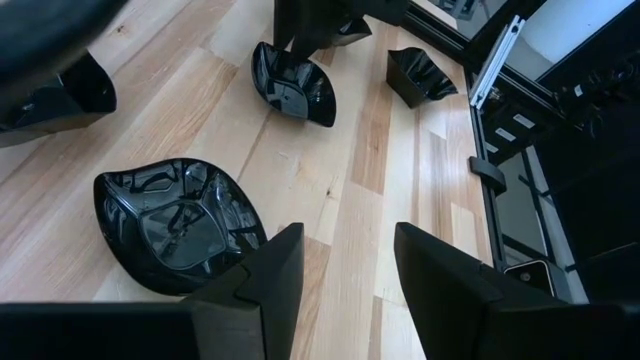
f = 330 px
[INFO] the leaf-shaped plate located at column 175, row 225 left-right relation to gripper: left
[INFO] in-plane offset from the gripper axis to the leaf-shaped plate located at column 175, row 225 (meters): left by 0.098, down by 0.034
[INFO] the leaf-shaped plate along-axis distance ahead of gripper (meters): 0.076
